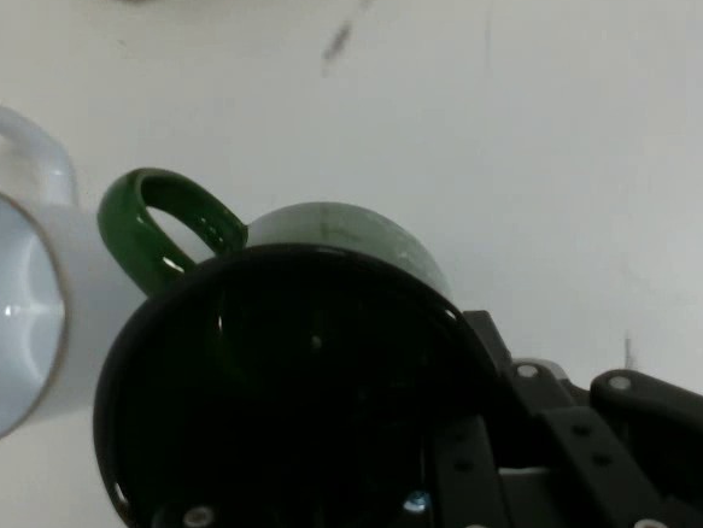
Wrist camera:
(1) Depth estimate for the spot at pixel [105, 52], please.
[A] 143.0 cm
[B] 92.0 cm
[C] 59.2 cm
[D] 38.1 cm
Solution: D
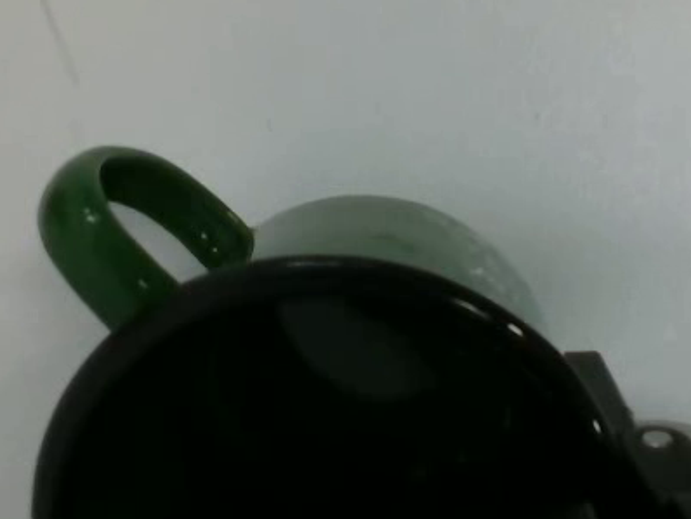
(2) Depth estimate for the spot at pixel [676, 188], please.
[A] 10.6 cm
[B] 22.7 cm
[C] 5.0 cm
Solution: B
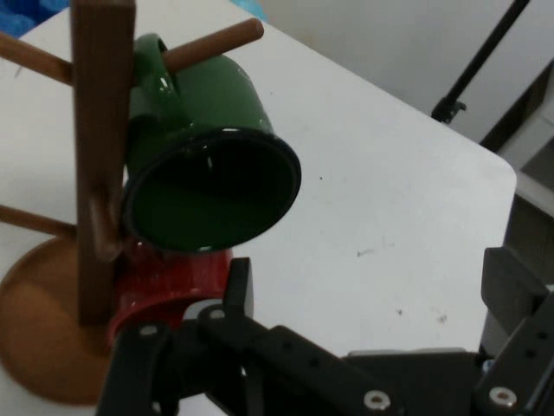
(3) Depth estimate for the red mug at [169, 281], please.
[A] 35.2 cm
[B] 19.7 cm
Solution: A
